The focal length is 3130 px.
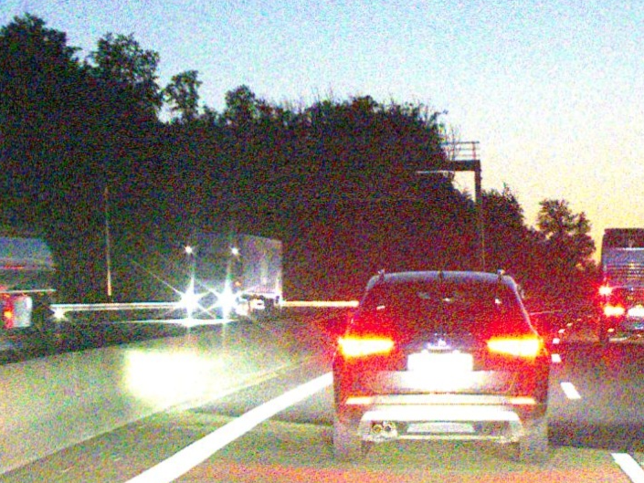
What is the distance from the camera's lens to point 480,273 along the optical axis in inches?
960

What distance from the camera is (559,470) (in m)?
23.5

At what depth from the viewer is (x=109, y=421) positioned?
29009mm

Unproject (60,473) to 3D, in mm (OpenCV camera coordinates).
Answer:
(-1993, 1754, 23885)

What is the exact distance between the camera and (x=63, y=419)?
87.6 feet

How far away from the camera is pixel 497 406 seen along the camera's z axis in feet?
75.5

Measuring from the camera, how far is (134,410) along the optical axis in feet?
102

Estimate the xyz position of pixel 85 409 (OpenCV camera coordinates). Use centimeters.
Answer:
(-212, 150, 2808)

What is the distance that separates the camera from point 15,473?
2303 centimetres

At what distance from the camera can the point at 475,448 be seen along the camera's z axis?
76.2 feet

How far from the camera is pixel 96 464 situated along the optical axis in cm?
2522
